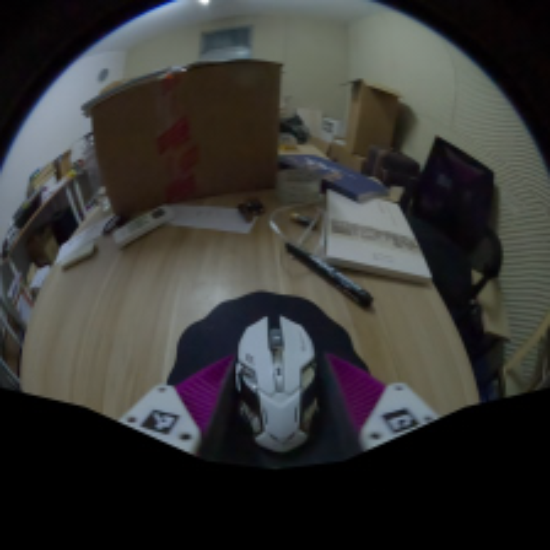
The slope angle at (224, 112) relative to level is 89°.
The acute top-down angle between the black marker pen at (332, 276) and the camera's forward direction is 43°.
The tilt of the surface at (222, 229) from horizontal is 0°.
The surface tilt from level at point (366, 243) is 2°.
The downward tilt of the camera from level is 46°.
